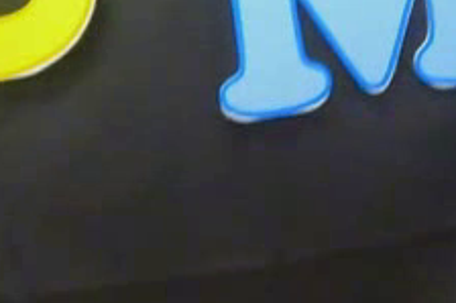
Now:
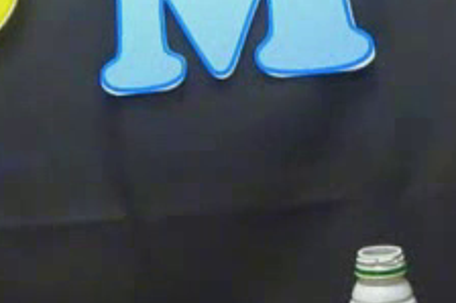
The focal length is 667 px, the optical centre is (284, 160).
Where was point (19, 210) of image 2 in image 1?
[131, 257]
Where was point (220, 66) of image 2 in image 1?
[374, 78]
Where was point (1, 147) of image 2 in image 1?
[98, 185]
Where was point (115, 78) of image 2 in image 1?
[239, 99]
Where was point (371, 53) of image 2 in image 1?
out of view
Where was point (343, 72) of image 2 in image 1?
out of view
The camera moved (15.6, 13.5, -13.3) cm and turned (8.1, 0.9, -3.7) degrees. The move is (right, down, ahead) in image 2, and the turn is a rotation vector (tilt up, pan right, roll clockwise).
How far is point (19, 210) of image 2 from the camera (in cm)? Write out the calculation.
Same point in image 1: (131, 257)
Lens distortion: too large to triangulate
Depth ~ 82.3 cm
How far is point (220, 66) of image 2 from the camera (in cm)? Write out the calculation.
Same point in image 1: (374, 78)
Lens distortion: too large to triangulate
Depth ~ 80.0 cm
